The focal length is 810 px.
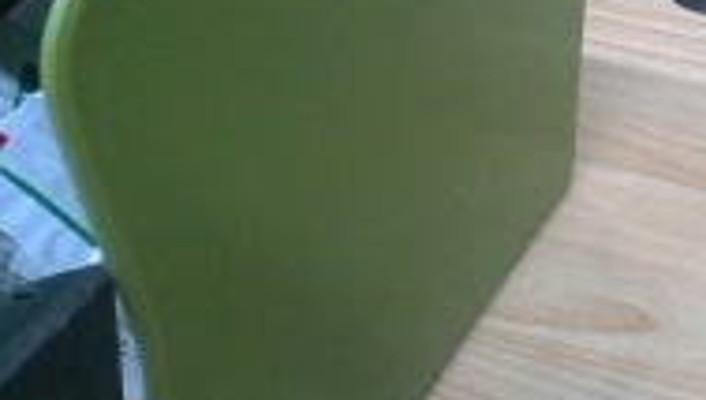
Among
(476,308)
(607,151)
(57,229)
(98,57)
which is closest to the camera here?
(98,57)

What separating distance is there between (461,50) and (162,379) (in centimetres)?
8.0

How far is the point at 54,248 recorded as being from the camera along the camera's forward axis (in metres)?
0.134

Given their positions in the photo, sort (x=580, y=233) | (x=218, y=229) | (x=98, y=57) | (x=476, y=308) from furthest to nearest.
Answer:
(x=580, y=233)
(x=476, y=308)
(x=218, y=229)
(x=98, y=57)

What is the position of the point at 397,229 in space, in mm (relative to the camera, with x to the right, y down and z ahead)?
(8, 6, 148)

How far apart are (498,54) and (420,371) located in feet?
0.230

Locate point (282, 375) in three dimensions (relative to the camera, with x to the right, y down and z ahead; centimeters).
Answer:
(-1.1, 2.8, 12.9)

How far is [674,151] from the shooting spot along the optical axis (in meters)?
0.239

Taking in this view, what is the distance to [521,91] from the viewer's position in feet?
0.587

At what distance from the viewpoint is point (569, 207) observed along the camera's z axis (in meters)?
0.228

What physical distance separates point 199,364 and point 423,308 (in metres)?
0.070

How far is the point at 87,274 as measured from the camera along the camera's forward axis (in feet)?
0.306

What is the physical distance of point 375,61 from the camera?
4.94 inches

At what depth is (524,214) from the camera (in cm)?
20.5

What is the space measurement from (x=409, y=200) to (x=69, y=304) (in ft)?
0.265

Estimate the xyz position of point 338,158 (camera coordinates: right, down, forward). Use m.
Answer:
(-0.002, -0.006, 0.125)

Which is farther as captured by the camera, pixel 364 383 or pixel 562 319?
pixel 562 319

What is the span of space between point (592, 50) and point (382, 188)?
6.70 inches

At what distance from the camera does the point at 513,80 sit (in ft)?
0.572

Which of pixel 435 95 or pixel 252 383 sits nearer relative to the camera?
pixel 252 383

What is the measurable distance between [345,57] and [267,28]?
1.9 centimetres

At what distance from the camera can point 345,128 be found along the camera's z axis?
0.123 metres

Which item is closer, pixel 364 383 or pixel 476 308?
pixel 364 383
